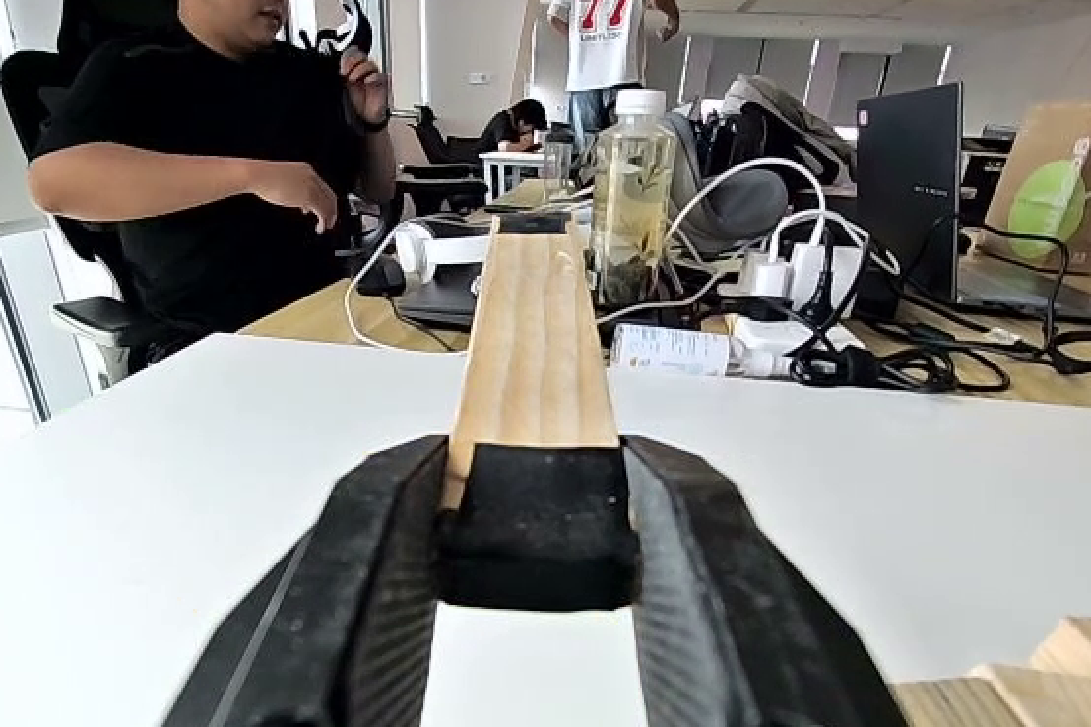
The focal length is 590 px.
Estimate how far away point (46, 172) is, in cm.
79.6
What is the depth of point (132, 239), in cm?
89.1
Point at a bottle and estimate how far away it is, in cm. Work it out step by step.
Position in the image: (639, 148)
Endpoints: (596, 194), (668, 203)
Size in the image = √((668 - 596)² + (203 - 194)²) = 73 px
Real size ≈ 6.4 cm
Depth = focal length × real size / size in the image = 590 × 6.4 / 73 = 51.7 cm
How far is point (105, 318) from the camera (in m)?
0.902
